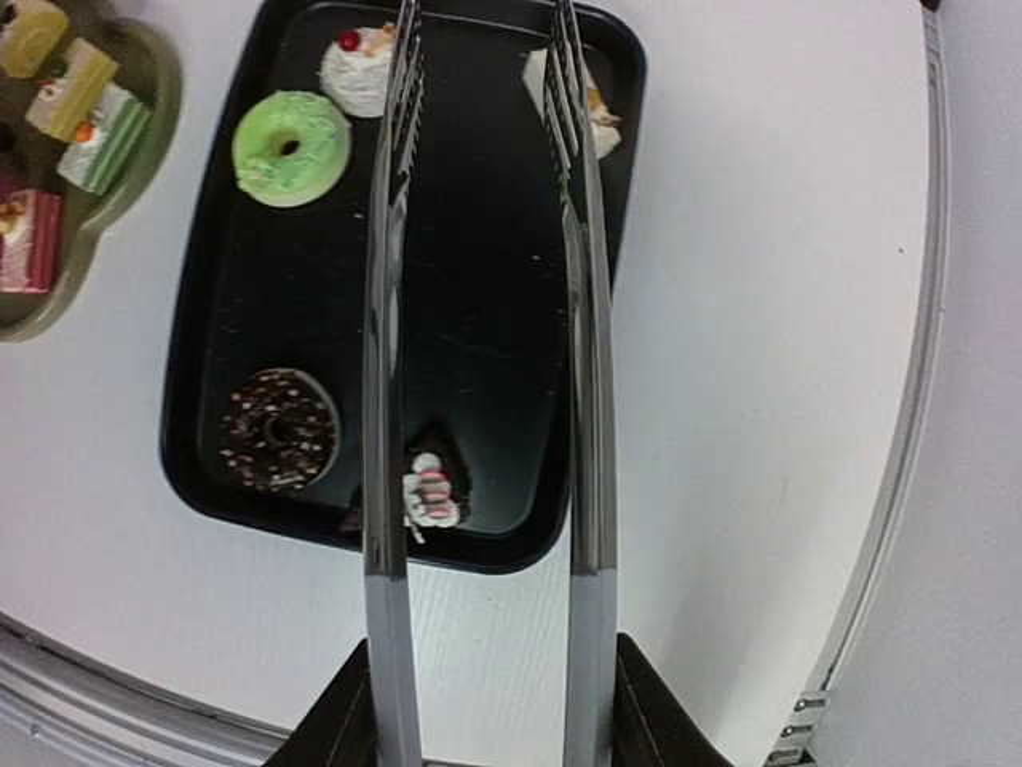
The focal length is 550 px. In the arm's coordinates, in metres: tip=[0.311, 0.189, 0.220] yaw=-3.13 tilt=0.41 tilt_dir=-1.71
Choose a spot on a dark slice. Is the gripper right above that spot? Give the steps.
Dark slice: at (431, 480)
Spot straight below the gripper: (471, 452)
Gap right in the image ≈ -0.021 m
Gap up in the image ≈ -0.008 m
Image right, in the arm's axes = (cos(yaw), sin(yaw)) = (cos(-3.13), sin(-3.13)) = (-1.000, -0.012)
Image up, in the arm's axes = (-sin(yaw), cos(yaw)) = (0.012, -1.000)
Move = gap right × image right + gap up × image up = -0.021 × (-1.000, -0.012) + (-0.008) × (0.012, -1.000) = (0.021, 0.008) m
Target = tip + move = (0.311, 0.189) + (0.021, 0.008) = (0.332, 0.197) m
Distance to move = √(0.021² + 0.008²) = 0.022 m
Lined up (within 0.02 m)? 0.022 ≥ 0.02, so no
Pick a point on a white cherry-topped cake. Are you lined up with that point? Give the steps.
White cherry-topped cake: at (360, 67)
Spot straight below the gripper: (471, 452)
Gap right in the image ≈ -0.060 m
Gap up in the image ≈ 0.218 m
Image right, in the arm's axes = (cos(yaw), sin(yaw)) = (cos(-3.13), sin(-3.13)) = (-1.000, -0.012)
Image up, in the arm's axes = (-sin(yaw), cos(yaw)) = (0.012, -1.000)
Move = gap right × image right + gap up × image up = -0.060 × (-1.000, -0.012) + 0.218 × (0.012, -1.000) = (0.063, -0.217) m
Target = tip + move = (0.311, 0.189) + (0.063, -0.217) = (0.374, -0.028) m
Distance to move = √(0.063² + (-0.217)²) = 0.226 m
Lined up (within 0.02 m)? 0.226 ≥ 0.02, so no
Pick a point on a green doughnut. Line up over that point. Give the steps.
Green doughnut: at (291, 147)
Spot straight below the gripper: (471, 452)
Gap right in the image ≈ -0.101 m
Gap up in the image ≈ 0.177 m
Image right, in the arm's axes = (cos(yaw), sin(yaw)) = (cos(-3.13), sin(-3.13)) = (-1.000, -0.012)
Image up, in the arm's axes = (-sin(yaw), cos(yaw)) = (0.012, -1.000)
Move = gap right × image right + gap up × image up = -0.101 × (-1.000, -0.012) + 0.177 × (0.012, -1.000) = (0.103, -0.176) m
Target = tip + move = (0.311, 0.189) + (0.103, -0.176) = (0.414, 0.013) m
Distance to move = √(0.103² + (-0.176)²) = 0.204 m
Lined up to begin with (within 0.02 m)? 0.204 ≥ 0.02, so no
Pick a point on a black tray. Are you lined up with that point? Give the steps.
Black tray: at (479, 240)
Spot straight below the gripper: (471, 452)
Gap right in the image ≈ 0.006 m
Gap up in the image ≈ 0.122 m
Image right, in the arm's axes = (cos(yaw), sin(yaw)) = (cos(-3.13), sin(-3.13)) = (-1.000, -0.012)
Image up, in the arm's axes = (-sin(yaw), cos(yaw)) = (0.012, -1.000)
Move = gap right × image right + gap up × image up = 0.006 × (-1.000, -0.012) + 0.122 × (0.012, -1.000) = (-0.005, -0.122) m
Target = tip + move = (0.311, 0.189) + (-0.005, -0.122) = (0.306, 0.067) m
Distance to move = √((-0.005)² + (-0.122)²) = 0.122 m
Lined up (within 0.02 m)? 0.122 ≥ 0.02, so no
